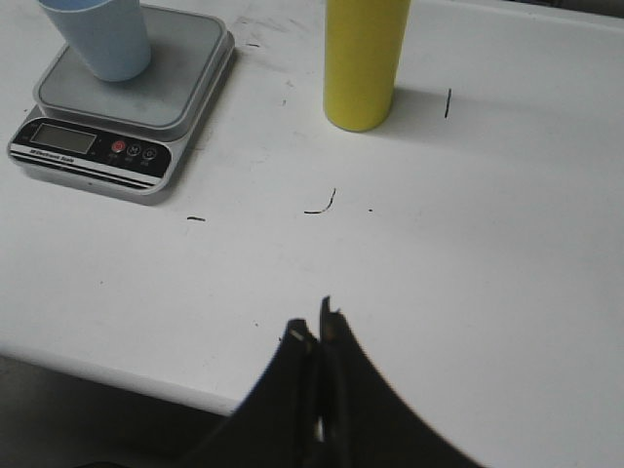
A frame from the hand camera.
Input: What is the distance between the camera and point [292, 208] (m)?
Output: It's roughly 0.410 metres from the lens.
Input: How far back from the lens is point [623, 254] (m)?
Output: Its depth is about 0.386 metres.
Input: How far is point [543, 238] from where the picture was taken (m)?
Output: It's roughly 0.394 metres from the lens.
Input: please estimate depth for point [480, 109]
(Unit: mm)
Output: It's roughly 462 millimetres from the lens.
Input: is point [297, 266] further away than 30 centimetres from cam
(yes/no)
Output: Yes
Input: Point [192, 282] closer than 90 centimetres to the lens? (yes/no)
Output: Yes
